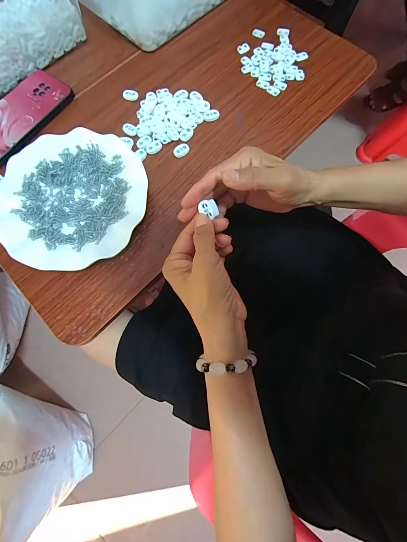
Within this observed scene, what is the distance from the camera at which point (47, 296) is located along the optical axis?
0.305 meters

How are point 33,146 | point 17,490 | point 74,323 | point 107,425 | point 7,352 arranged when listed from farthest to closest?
point 107,425, point 7,352, point 17,490, point 33,146, point 74,323

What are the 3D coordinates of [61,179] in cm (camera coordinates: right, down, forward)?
(-18.5, -12.0, 33.1)

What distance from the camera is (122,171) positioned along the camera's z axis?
1.071 ft

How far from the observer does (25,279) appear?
308mm

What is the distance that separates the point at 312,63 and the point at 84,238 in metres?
0.415

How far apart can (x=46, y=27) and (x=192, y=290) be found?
1.436ft

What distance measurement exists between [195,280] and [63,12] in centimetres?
44.5

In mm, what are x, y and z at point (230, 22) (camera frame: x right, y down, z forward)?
(43, -401, 406)

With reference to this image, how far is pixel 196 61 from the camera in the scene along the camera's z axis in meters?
0.389

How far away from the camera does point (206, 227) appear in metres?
0.262

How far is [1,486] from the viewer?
1.678 ft

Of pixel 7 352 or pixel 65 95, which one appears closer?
pixel 65 95

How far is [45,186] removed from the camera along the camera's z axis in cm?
32.9

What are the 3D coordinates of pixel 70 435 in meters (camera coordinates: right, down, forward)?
(-0.325, 0.398, 0.658)

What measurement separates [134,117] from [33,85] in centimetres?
15.8

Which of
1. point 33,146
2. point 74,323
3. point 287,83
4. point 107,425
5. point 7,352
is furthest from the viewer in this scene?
point 107,425

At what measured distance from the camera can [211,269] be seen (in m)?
0.234

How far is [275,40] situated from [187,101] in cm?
18.2

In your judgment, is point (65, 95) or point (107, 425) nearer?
point (65, 95)

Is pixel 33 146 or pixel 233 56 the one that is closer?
pixel 33 146

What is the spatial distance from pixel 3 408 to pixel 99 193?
0.552 m

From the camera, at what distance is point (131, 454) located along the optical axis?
707 millimetres
